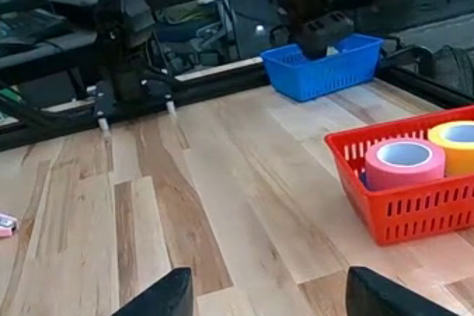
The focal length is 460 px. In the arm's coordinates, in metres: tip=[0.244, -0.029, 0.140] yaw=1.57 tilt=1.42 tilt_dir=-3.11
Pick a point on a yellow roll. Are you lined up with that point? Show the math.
Yellow roll: at (471, 141)
Spot straight below the gripper: below the image
Offset right in the image ~ 0.171 m
Offset up in the image ~ 0.268 m
Image right, in the arm's axes = (cos(yaw), sin(yaw)) = (cos(1.57), sin(1.57)) = (0.001, 1.000)
Image up, in the arm's axes = (-sin(yaw), cos(yaw)) = (-1.000, 0.001)
Move = offset right * image right + offset up * image up = 0.171 * (0.001, 1.000) + 0.268 * (-1.000, 0.001) = (-0.268, 0.171) m
Target = tip + move = (0.244, -0.029) + (-0.268, 0.171) = (-0.024, 0.142) m
Distance to move = sqrt((-0.268)**2 + 0.171**2) = 0.318 m
Lined up (within 0.02 m)? 0.318 >= 0.02, so no
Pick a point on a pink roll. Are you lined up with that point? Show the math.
Pink roll: at (403, 162)
Spot straight below the gripper: below the image
Offset right in the image ~ 0.109 m
Offset up in the image ~ 0.250 m
Image right, in the arm's axes = (cos(yaw), sin(yaw)) = (cos(1.57), sin(1.57)) = (0.001, 1.000)
Image up, in the arm's axes = (-sin(yaw), cos(yaw)) = (-1.000, 0.001)
Move = offset right * image right + offset up * image up = 0.109 * (0.001, 1.000) + 0.250 * (-1.000, 0.001) = (-0.250, 0.109) m
Target = tip + move = (0.244, -0.029) + (-0.250, 0.109) = (-0.006, 0.080) m
Distance to move = sqrt((-0.250)**2 + 0.109**2) = 0.273 m
Lined up (within 0.02 m)? 0.273 >= 0.02, so no
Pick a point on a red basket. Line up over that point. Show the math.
Red basket: at (410, 212)
Spot straight below the gripper: below the image
Offset right in the image ~ 0.101 m
Offset up in the image ~ 0.208 m
Image right, in the arm's axes = (cos(yaw), sin(yaw)) = (cos(1.57), sin(1.57)) = (0.001, 1.000)
Image up, in the arm's axes = (-sin(yaw), cos(yaw)) = (-1.000, 0.001)
Move = offset right * image right + offset up * image up = 0.101 * (0.001, 1.000) + 0.208 * (-1.000, 0.001) = (-0.208, 0.101) m
Target = tip + move = (0.244, -0.029) + (-0.208, 0.101) = (0.036, 0.072) m
Distance to move = sqrt((-0.208)**2 + 0.101**2) = 0.231 m
Lined up already (within 0.02 m)? 0.231 >= 0.02, so no
